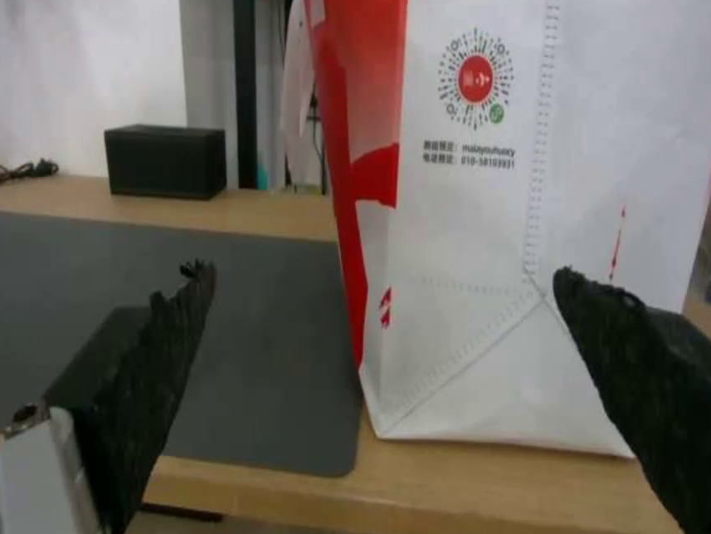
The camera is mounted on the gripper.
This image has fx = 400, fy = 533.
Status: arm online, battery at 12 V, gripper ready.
Question: does pixel (x=12, y=286) sit further than 30cm away from the lens
Yes or no?
Answer: yes

Question: Checking: how far is pixel (x=372, y=115) from my camera right now in centimeters? Roughly is fine.
Answer: 27cm

Question: Which of the black box at pixel (x=165, y=162) and pixel (x=349, y=124) is at the front, depth-wise?
Answer: pixel (x=349, y=124)

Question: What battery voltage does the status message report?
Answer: 12 V

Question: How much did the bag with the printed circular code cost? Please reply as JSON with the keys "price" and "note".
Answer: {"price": null, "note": "The photo doesn't show what the bag cost, so I can't tell."}

Question: What depth would a depth sensor at the camera report for pixel (x=199, y=497) in centimeters? Roughly is fine.
Answer: 28cm

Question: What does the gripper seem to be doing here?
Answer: It seems to be reaching towards a bag standing on the table, perhaps to grasp it, with its jaws open.

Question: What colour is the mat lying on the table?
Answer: Dark grey

